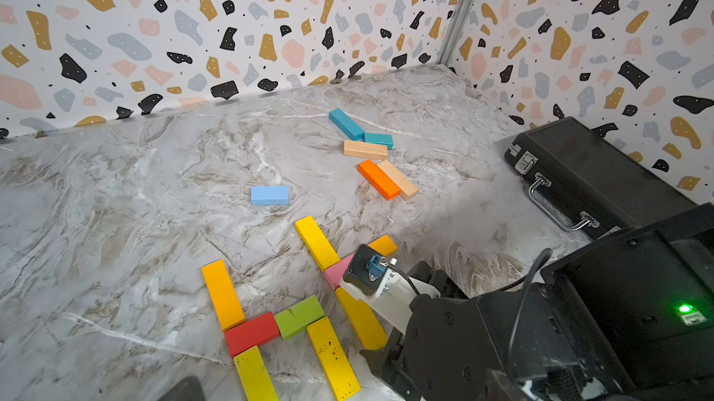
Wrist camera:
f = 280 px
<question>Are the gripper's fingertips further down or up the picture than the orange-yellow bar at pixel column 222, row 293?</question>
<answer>down</answer>
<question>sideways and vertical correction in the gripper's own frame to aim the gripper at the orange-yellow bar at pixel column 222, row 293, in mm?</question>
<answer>156 mm to the left, 149 mm down</answer>
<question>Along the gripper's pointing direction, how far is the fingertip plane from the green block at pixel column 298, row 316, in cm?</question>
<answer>21.4 cm</answer>
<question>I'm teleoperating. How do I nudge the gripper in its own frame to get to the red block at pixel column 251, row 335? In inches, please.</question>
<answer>4.3 in to the left, 6.9 in down, 7.5 in forward</answer>
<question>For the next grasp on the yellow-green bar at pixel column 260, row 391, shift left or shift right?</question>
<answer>left</answer>
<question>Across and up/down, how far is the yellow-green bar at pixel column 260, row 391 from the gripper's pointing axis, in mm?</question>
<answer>90 mm to the left, 204 mm down</answer>
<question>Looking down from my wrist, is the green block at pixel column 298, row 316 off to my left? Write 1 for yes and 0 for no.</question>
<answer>1</answer>
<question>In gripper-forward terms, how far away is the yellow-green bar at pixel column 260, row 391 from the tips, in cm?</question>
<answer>14.1 cm</answer>
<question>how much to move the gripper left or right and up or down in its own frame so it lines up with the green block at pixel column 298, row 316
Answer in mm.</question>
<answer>56 mm to the left, 170 mm down</answer>
